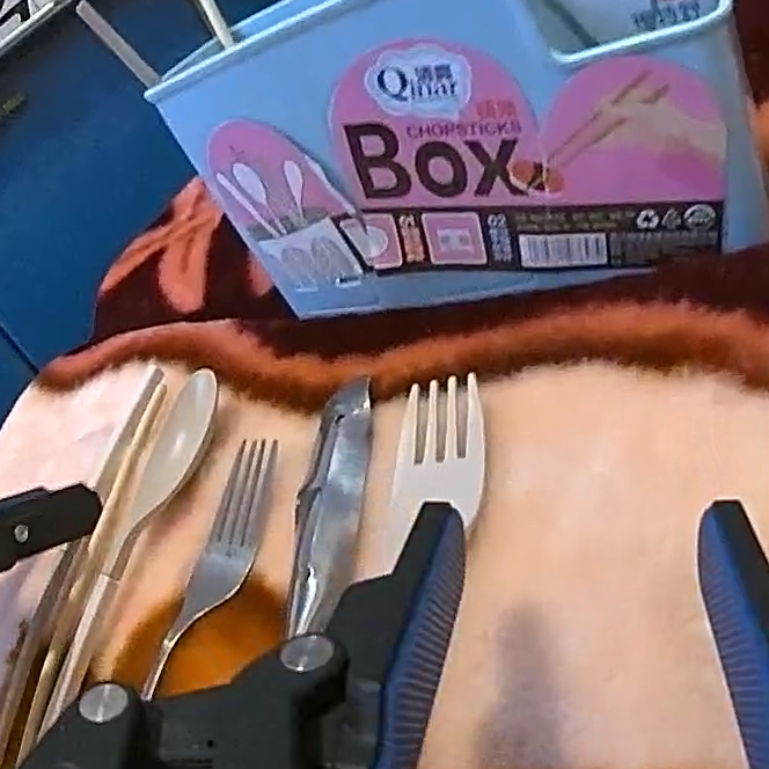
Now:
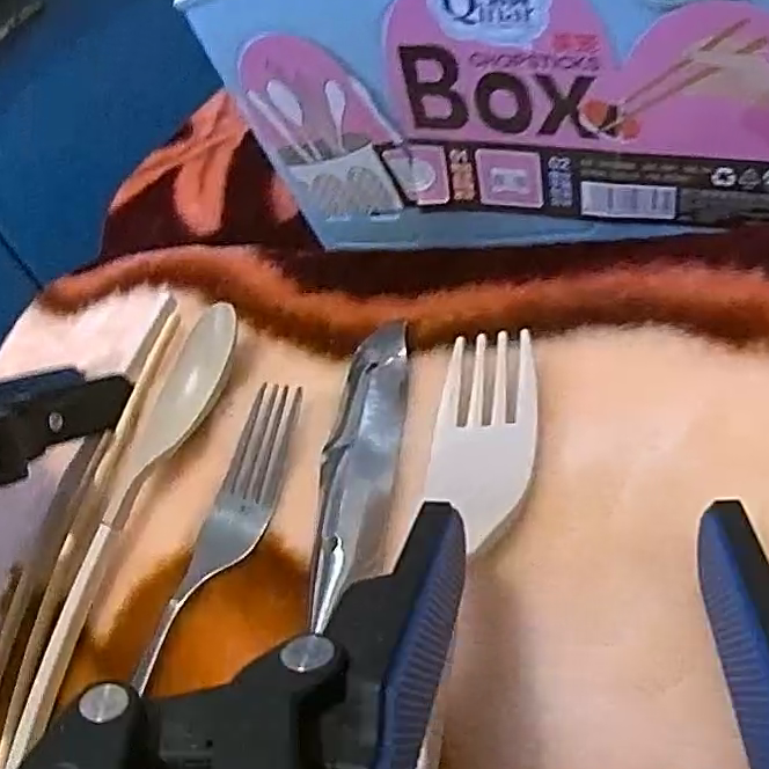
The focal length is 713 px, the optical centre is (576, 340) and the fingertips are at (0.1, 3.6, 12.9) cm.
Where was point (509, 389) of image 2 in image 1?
[459, 427]
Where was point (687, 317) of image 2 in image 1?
[619, 351]
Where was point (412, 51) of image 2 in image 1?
[356, 129]
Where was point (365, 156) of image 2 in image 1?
[324, 228]
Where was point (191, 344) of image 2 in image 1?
[177, 410]
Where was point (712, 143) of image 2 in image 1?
[632, 188]
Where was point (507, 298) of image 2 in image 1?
[458, 347]
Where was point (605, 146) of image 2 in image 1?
[535, 201]
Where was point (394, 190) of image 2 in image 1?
[353, 257]
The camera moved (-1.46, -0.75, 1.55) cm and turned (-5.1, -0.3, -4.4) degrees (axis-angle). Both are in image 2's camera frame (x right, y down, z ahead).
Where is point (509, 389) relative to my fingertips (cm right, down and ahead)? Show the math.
Match in image 1: (459, 427)
Lens distortion: small
Corrected for the turn = (459, 427) rotated by (5.1, 0.3, 4.4) degrees = (460, 354)
Parallax in x = 460 - 509 = -49 px
Pixels from centre = 460 - 576 = -116 px
Depth = (focal length * move right - pixels from centre * move ahead) / parallax = (713 * (-1.46) - (-116) * 1.55) / (-49) = (-1040.98 - (-179.8)) / (-49) = -861.18 / (-49) = 17.6 cm
Right of the camera = (x - centre x) * depth / focal length = (509 - 576) * 17.6 / 713 = -1.7 cm
Down from the camera = (y - centre y) * depth / focal length = (389 - 340) * 17.6 / 713 = 1.2 cm
Offset = (right, down, depth) - fingertips = (-1.7, 1.2, 17.6) - (0.1, 3.6, 12.9) = (-1.8, -2.4, 4.7) cm
Between the fingers? no
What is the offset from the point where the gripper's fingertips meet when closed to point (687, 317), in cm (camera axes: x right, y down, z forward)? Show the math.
Match in image 1: (619, 351)
Lens distortion: small
Corrected for the turn = (619, 351) rotated by (5.1, 0.3, 4.4) degrees = (624, 291)
Parallax in x = 624 - 687 = -63 px
Pixels from centre = 624 - 576 = 48 px
Depth = (focal length * move right - pixels from centre * move ahead) / parallax = (713 * (-1.46) - 48 * 1.55) / (-63) = (-1040.98 - 74.4) / (-63) = -1115.38 / (-63) = 17.7 cm
Right of the camera = (x - centre x) * depth / focal length = (687 - 576) * 17.7 / 713 = 2.8 cm
Down from the camera = (y - centre y) * depth / focal length = (317 - 340) * 17.7 / 713 = -0.6 cm
Offset = (right, down, depth) - fingertips = (2.8, -0.6, 17.7) - (0.1, 3.6, 12.9) = (2.7, -4.2, 4.8) cm
Between the fingers? no
